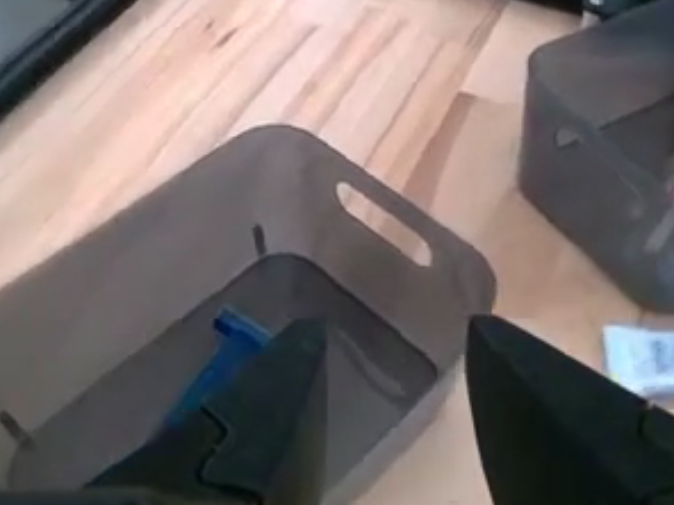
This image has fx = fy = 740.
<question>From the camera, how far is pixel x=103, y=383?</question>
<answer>34.3 centimetres</answer>
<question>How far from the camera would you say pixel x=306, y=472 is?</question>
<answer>8.6 centimetres</answer>
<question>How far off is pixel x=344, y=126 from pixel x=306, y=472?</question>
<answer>38.2 centimetres</answer>
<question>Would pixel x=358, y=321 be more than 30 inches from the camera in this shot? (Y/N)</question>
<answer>N</answer>
